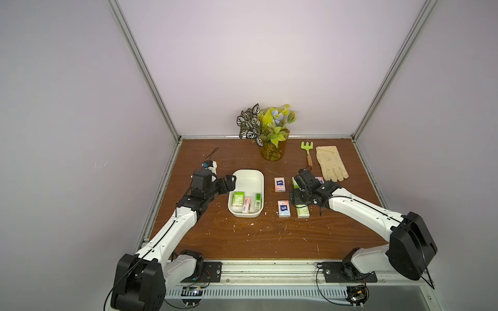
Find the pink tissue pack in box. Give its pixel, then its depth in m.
(284, 210), 0.891 m
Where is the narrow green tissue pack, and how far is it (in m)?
(258, 206), 0.870 m
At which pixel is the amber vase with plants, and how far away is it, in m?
(268, 126), 0.982 m
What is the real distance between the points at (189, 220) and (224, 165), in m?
0.56
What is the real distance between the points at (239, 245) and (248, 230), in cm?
7.3
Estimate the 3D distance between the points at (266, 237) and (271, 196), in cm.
20.5
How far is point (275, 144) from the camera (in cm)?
94.9
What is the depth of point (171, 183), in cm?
103.2
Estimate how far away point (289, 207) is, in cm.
90.1
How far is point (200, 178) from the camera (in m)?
0.63
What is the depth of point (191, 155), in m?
1.14
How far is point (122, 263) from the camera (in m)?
0.41
